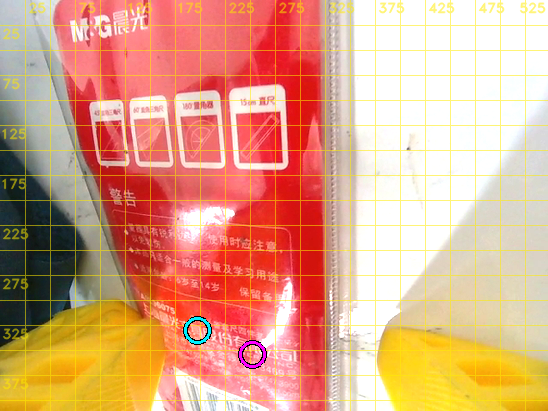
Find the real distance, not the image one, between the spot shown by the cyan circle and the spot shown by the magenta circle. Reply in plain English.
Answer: Straight-line distance, the spot shown by the cyan circle to the spot shown by the magenta circle: 2.0 centimeters.
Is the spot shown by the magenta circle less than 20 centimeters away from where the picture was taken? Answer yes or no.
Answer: Yes
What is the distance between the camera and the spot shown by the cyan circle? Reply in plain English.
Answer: Seen from the camera, the spot shown by the cyan circle lies at a depth of 10.8 centimeters.
